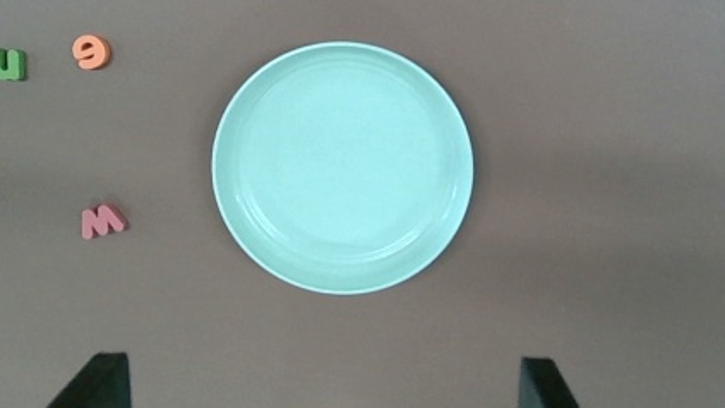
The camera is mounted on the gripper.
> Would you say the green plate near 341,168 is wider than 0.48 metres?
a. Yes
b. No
b. No
